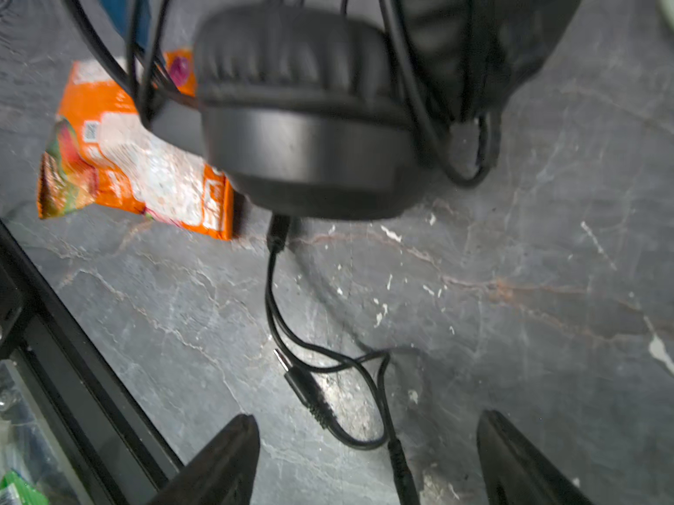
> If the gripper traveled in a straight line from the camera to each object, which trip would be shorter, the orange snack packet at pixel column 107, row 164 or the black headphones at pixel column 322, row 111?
the black headphones
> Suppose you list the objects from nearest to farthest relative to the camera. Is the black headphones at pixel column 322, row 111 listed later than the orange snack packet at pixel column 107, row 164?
no
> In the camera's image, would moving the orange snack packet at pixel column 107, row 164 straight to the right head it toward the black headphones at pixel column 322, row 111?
yes
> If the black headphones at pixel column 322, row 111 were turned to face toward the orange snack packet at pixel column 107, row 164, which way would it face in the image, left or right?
left
